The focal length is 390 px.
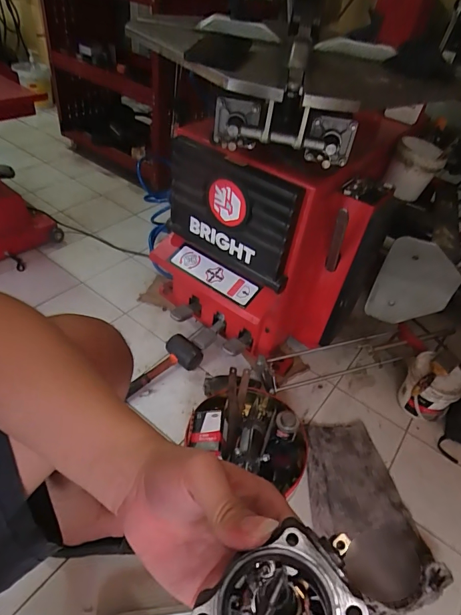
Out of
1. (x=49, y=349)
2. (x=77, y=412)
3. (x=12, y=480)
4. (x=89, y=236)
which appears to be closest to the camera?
(x=77, y=412)

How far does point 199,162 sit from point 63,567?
80.4 centimetres

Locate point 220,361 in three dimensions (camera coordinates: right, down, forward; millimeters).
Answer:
(-27, 143, 1020)

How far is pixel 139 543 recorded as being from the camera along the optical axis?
0.804ft

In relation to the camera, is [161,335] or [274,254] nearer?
[274,254]

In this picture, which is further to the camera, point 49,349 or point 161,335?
point 161,335

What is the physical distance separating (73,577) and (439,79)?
1.072 m

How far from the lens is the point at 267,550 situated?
0.608 ft

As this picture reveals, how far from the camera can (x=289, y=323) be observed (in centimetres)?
103.9

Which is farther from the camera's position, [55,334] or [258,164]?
[258,164]

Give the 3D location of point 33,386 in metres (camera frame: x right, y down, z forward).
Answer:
(-0.148, 0.060, 0.291)

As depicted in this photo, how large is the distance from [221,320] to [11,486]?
0.724m

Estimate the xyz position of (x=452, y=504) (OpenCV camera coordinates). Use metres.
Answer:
(0.473, 0.419, 0.824)

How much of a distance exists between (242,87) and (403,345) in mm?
787

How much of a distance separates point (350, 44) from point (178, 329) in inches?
29.37

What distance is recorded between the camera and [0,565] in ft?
1.265

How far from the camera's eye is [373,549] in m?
0.728

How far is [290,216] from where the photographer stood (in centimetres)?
73.6

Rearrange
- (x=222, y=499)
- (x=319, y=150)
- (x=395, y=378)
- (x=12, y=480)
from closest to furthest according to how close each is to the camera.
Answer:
(x=222, y=499), (x=12, y=480), (x=319, y=150), (x=395, y=378)

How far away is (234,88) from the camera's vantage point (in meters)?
0.537

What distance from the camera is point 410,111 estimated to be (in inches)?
42.20

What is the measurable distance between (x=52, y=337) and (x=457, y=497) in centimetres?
91.1

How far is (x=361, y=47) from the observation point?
2.457 feet
